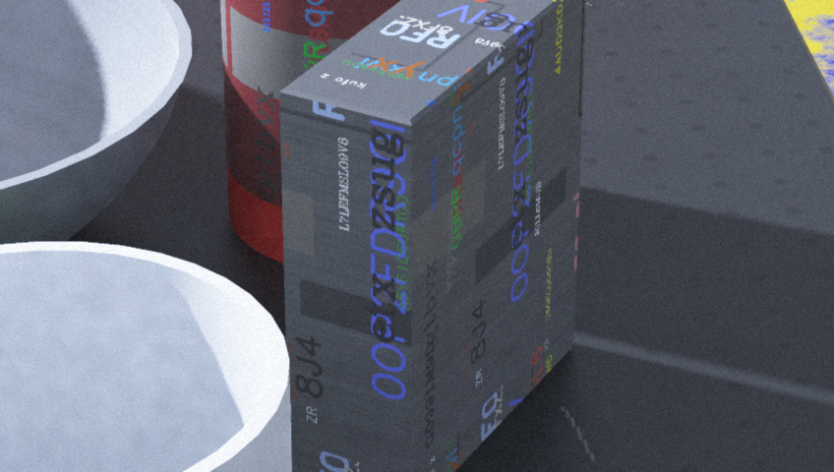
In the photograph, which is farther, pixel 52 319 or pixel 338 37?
pixel 338 37

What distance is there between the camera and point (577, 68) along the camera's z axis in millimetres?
560

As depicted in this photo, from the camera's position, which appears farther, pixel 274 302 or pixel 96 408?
pixel 274 302

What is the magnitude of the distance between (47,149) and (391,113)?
183 mm

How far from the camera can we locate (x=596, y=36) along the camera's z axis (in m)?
0.738

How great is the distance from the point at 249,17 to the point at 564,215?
0.089 metres

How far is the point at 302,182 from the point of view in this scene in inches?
20.28

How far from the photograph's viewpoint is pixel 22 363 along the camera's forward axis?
485 millimetres

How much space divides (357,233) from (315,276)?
0.016 metres

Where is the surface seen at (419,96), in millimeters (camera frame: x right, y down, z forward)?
(0, -26, 505)

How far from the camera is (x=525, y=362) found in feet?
1.883

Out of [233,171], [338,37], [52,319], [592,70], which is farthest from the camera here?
[592,70]

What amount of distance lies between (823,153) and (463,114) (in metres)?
0.188

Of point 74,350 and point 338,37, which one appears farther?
point 338,37

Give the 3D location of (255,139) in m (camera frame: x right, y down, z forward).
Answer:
(-0.038, -0.022, 0.619)

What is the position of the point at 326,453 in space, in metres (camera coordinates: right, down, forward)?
(-0.019, 0.044, 0.544)

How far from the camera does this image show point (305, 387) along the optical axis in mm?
539

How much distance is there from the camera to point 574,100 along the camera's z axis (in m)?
0.563

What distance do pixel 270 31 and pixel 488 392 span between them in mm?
101

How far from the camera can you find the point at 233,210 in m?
0.641

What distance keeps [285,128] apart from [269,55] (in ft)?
0.314

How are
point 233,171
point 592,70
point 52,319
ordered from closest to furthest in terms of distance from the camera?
point 52,319 → point 233,171 → point 592,70

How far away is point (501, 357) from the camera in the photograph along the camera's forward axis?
1.841 feet
